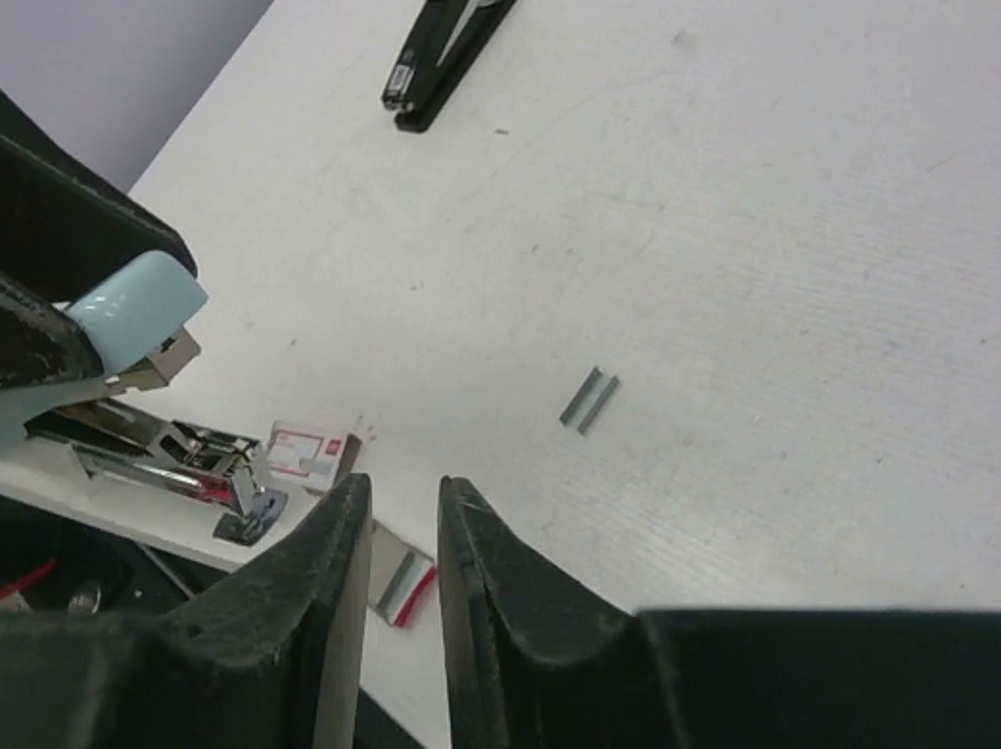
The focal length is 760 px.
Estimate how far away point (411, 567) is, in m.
0.406
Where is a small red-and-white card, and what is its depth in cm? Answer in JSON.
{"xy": [311, 451], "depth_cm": 46.6}
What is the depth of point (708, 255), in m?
0.404
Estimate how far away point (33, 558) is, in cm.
53.6
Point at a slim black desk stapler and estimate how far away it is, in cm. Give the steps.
Position in the image: (451, 29)
Endpoints: (416, 17), (474, 52)
Apparent span = √((474 - 416)² + (52 - 17)²) = 68 px
Actual span ≈ 5.1 cm
Depth = focal length · actual span / apparent span = 760 · 5.1 / 68 = 57.0 cm
